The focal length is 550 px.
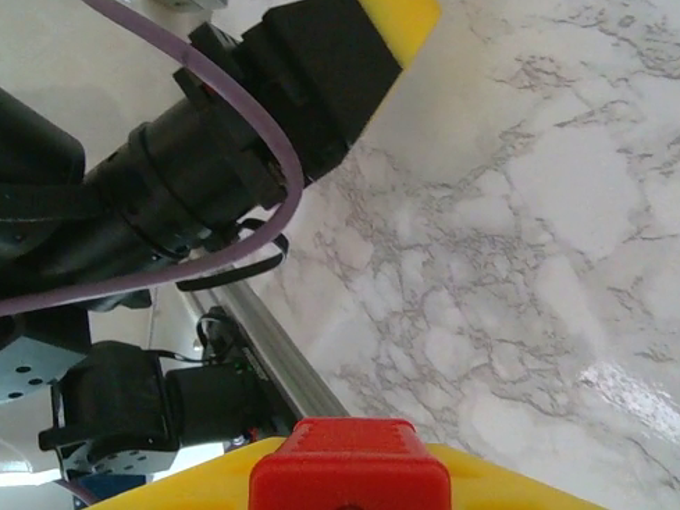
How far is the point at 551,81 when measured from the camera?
21.1 centimetres

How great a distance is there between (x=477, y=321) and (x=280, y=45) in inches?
5.62

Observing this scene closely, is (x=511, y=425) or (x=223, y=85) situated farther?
(x=511, y=425)

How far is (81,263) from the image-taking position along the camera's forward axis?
0.734ft

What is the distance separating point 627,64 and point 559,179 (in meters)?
0.046

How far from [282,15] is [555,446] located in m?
0.194

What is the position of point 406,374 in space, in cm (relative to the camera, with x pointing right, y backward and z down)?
(3.5, -28.7, 6.3)

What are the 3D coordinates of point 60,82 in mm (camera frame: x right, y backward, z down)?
(-284, -558, -175)

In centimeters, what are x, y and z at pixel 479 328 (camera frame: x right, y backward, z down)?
(6.2, -24.4, 3.3)

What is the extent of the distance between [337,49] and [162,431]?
28.7 cm

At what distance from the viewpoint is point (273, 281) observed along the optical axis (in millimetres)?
423

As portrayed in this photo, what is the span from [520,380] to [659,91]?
0.120 metres

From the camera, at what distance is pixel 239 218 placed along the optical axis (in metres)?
0.230

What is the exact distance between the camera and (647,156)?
0.590 feet

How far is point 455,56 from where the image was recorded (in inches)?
10.05

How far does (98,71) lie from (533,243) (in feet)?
1.695

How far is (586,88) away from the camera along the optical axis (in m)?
0.199

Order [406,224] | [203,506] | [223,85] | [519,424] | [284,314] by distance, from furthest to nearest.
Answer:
[284,314]
[406,224]
[519,424]
[223,85]
[203,506]

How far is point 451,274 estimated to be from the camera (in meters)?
0.259

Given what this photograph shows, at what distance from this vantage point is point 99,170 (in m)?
0.221

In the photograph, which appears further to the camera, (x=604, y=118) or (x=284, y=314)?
(x=284, y=314)

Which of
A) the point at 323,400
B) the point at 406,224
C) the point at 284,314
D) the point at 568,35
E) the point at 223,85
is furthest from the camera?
the point at 284,314

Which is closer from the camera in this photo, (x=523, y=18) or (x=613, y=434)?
(x=613, y=434)
